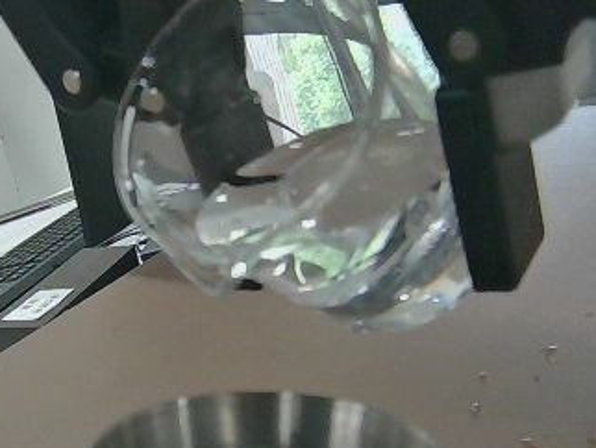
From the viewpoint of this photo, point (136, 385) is 63.8 centimeters away.
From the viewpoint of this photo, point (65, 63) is 17.0 centimeters away.
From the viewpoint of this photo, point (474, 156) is 15.5 centimeters away.
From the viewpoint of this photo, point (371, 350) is 63.5 centimeters away.
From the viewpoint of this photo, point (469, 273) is 16.9 centimeters away.
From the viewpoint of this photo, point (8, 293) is 109.9 centimeters away.
